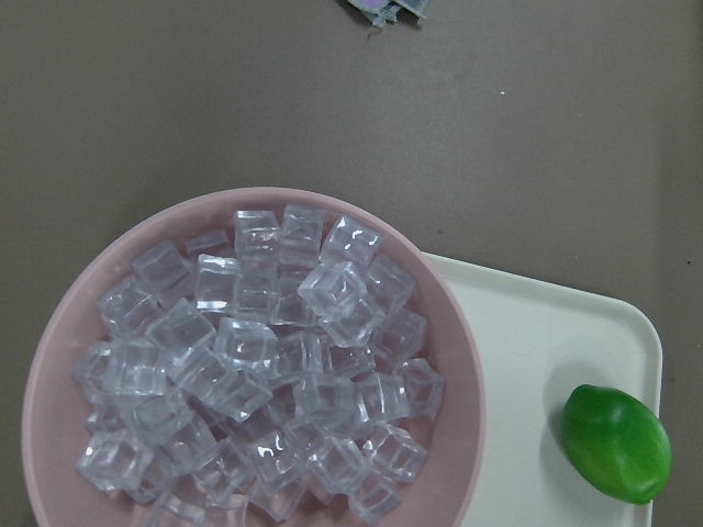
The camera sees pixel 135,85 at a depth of 35.7cm.
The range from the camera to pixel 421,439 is 27.3cm.
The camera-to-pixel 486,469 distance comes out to 32.1cm.
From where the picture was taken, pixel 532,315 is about 34.7cm away.
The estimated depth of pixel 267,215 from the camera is 25.6cm.
